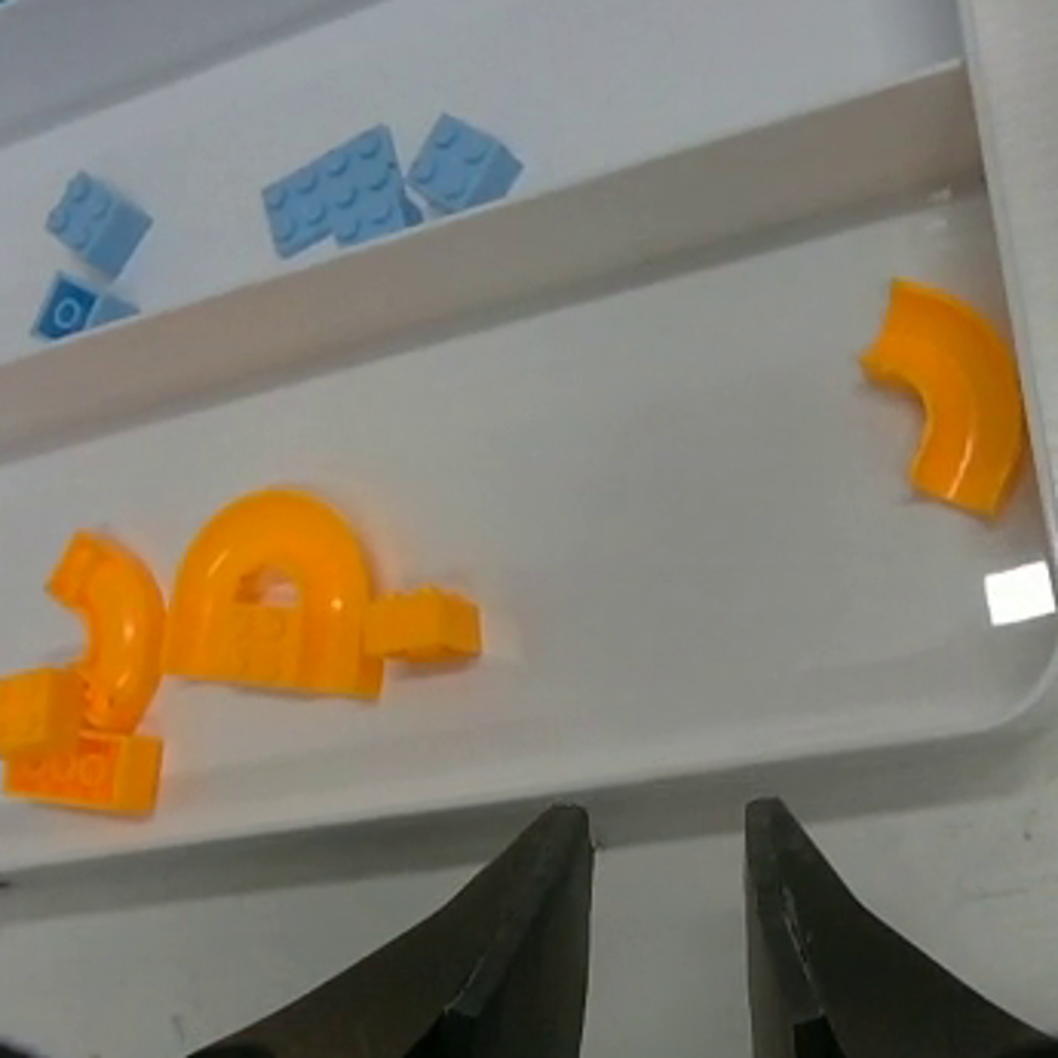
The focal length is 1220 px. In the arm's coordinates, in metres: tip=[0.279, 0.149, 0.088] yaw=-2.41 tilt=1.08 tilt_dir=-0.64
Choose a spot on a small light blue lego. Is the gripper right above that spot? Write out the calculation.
Small light blue lego: pixel (93, 219)
Where the gripper would land: (815, 842)
Offset right in the image ≈ -0.155 m
Offset up in the image ≈ 0.139 m
Image right, in the arm's axes = (cos(yaw), sin(yaw)) = (cos(-2.41), sin(-2.41)) = (-0.744, -0.668)
Image up, in the arm's axes = (-sin(yaw), cos(yaw)) = (0.668, -0.744)
Move = offset right × image right + offset up × image up = -0.155 × (-0.744, -0.668) + 0.139 × (0.668, -0.744) = (0.208, 0.000) m
Goal = tip + move = (0.279, 0.149) + (0.208, 0.000) = (0.487, 0.149) m
Distance to move = √(0.208² + 0.000²) = 0.208 m
Lined up (within 0.02 m)? 0.208 ≥ 0.02, so no
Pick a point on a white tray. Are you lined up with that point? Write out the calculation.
White tray: pixel (584, 403)
Where the gripper would land: (815, 842)
Offset right in the image ≈ -0.041 m
Offset up in the image ≈ 0.084 m
Image right, in the arm's axes = (cos(yaw), sin(yaw)) = (cos(-2.41), sin(-2.41)) = (-0.744, -0.668)
Image up, in the arm's axes = (-sin(yaw), cos(yaw)) = (0.668, -0.744)
Move = offset right × image right + offset up × image up = -0.041 × (-0.744, -0.668) + 0.084 × (0.668, -0.744) = (0.087, -0.035) m
Goal = tip + move = (0.279, 0.149) + (0.087, -0.035) = (0.366, 0.114) m
Distance to move = √(0.087² + (-0.035)²) = 0.094 m
Lined up (within 0.02 m)? 0.094 ≥ 0.02, so no
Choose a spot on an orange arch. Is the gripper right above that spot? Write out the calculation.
Orange arch: pixel (234, 633)
Where the gripper would land: (815, 842)
Offset right in the image ≈ -0.114 m
Offset up in the image ≈ 0.043 m
Image right, in the arm's axes = (cos(yaw), sin(yaw)) = (cos(-2.41), sin(-2.41)) = (-0.744, -0.668)
Image up, in the arm's axes = (-sin(yaw), cos(yaw)) = (0.668, -0.744)
Move = offset right × image right + offset up × image up = -0.114 × (-0.744, -0.668) + 0.043 × (0.668, -0.744) = (0.114, 0.044) m
Goal = tip + move = (0.279, 0.149) + (0.114, 0.044) = (0.393, 0.193) m
Distance to move = √(0.114² + 0.044²) = 0.122 m
Lined up (within 0.02 m)? 0.122 ≥ 0.02, so no
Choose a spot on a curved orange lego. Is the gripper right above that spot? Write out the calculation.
Curved orange lego: pixel (936, 348)
Where the gripper would land: (815, 842)
Offset right in the image ≈ 0.027 m
Offset up in the image ≈ 0.081 m
Image right, in the arm's axes = (cos(yaw), sin(yaw)) = (cos(-2.41), sin(-2.41)) = (-0.744, -0.668)
Image up, in the arm's axes = (-sin(yaw), cos(yaw)) = (0.668, -0.744)
Move = offset right × image right + offset up × image up = 0.027 × (-0.744, -0.668) + 0.081 × (0.668, -0.744) = (0.034, -0.078) m
Goal = tip + move = (0.279, 0.149) + (0.034, -0.078) = (0.313, 0.071) m
Distance to move = √(0.034² + (-0.078)²) = 0.085 m
Lined up (within 0.02 m)? 0.085 ≥ 0.02, so no
